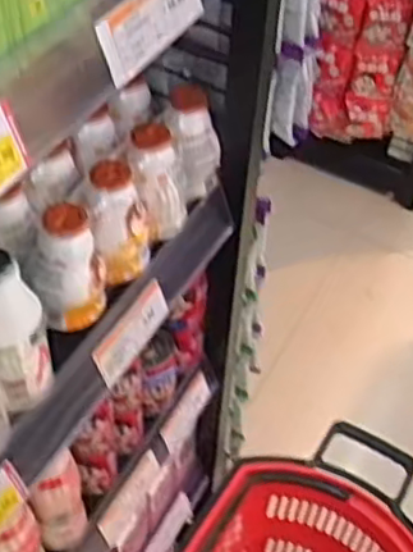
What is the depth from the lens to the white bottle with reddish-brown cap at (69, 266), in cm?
60.7
